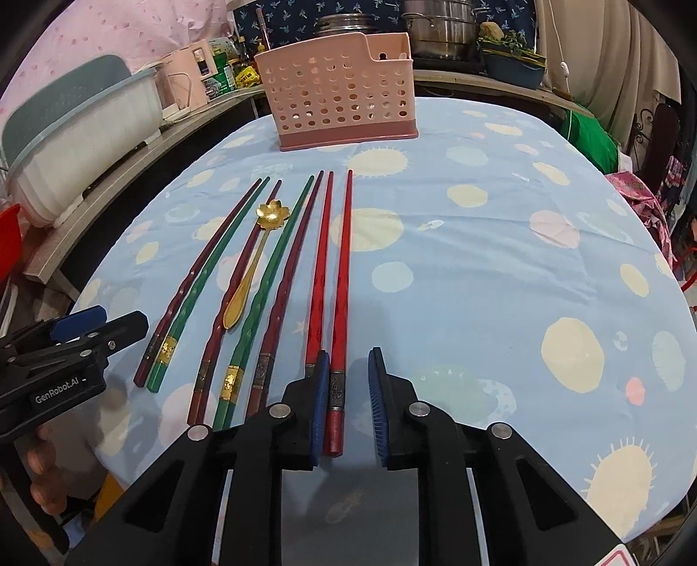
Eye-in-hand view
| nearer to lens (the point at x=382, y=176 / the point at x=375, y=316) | The point at x=375, y=316 |
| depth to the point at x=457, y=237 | 17.3 cm |
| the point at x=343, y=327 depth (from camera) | 14.1 cm |
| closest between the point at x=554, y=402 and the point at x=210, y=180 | The point at x=554, y=402 |
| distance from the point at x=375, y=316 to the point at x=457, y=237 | 8.3 cm |
